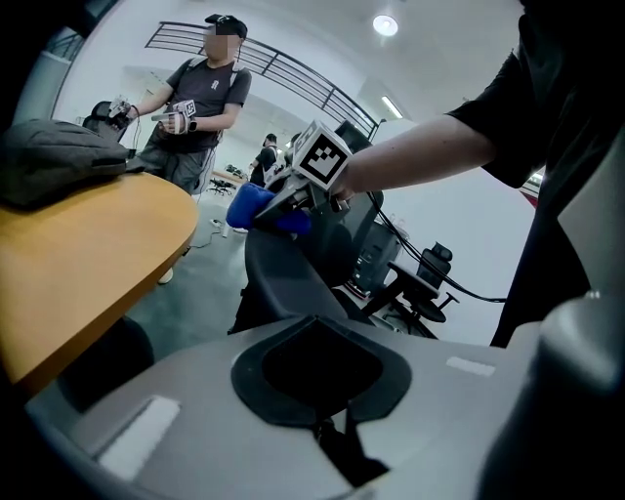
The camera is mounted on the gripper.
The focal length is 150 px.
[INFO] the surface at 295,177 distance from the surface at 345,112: 4.16 meters
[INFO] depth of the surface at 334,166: 0.20 meters
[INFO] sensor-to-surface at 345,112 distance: 2.83 meters
